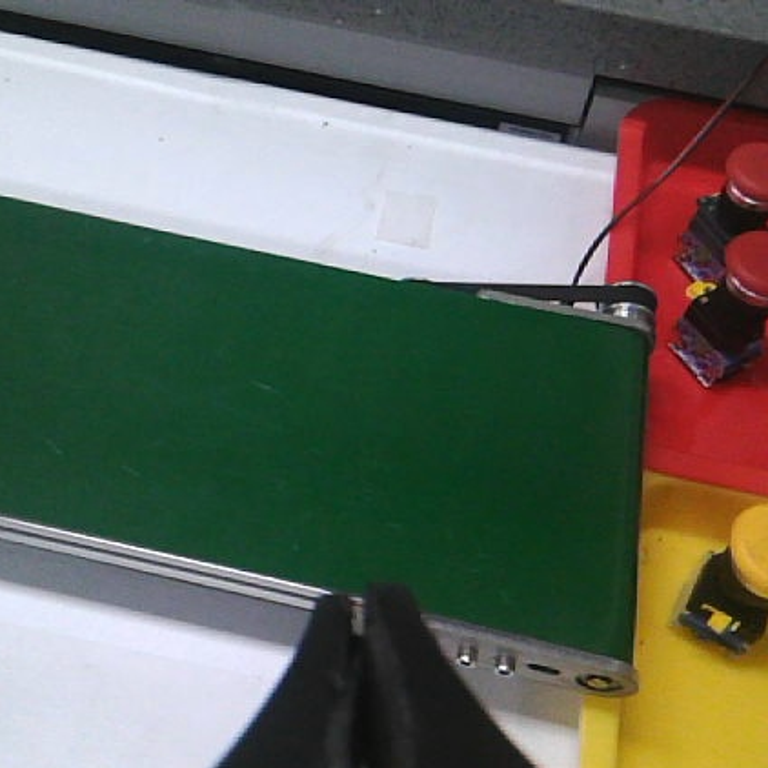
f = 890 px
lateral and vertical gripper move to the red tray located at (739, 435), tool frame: Right by 7.2 inches, then down by 3.7 inches.
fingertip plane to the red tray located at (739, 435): 12.4 inches.
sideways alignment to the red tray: Right by 7.2 inches.
